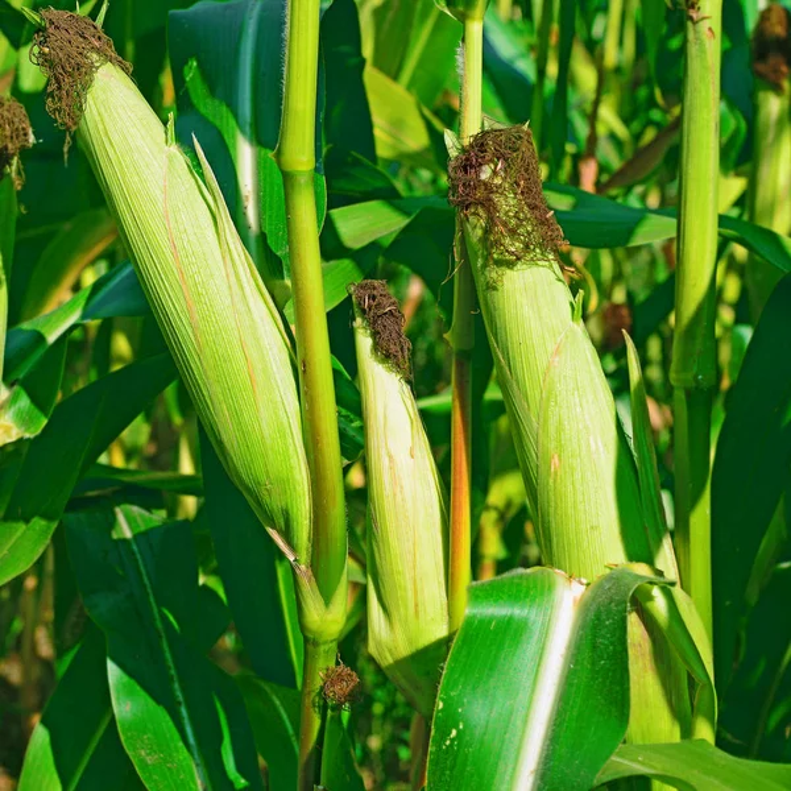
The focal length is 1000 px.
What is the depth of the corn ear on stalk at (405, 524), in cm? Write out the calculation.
Edge pixels: (392, 293), (411, 702)
Actual span ≈ 30.8 cm
Span in pixels = √((411 − 392)² + (702 − 293)²) = 409 px
Distance from the camera = focal length × actual span / span in pixels = 1000 × 30.8 / 409 = 75.3 cm
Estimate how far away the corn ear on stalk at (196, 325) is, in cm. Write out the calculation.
Edge pixels: (42, 10), (308, 556)
Actual span ≈ 42.2 cm
Span in pixels = √((308 − 42)² + (556 − 10)²) = 607 px
Distance from the camera = focal length × actual span / span in pixels = 1000 × 42.2 / 607 = 69.5 cm
